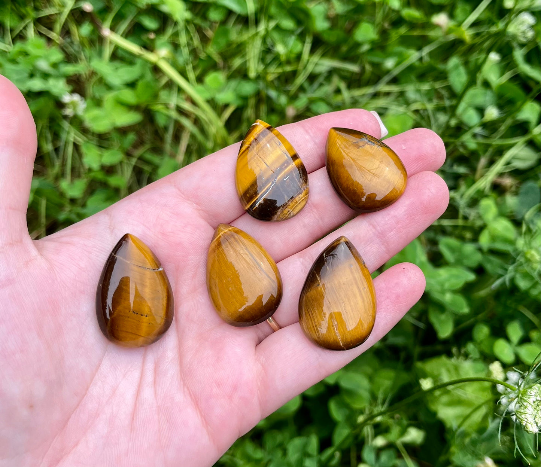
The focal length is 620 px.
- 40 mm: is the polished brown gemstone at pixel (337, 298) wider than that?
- no
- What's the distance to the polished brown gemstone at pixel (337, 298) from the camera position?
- Approximately 181 mm.
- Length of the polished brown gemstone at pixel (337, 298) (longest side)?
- Roughly 33 mm.
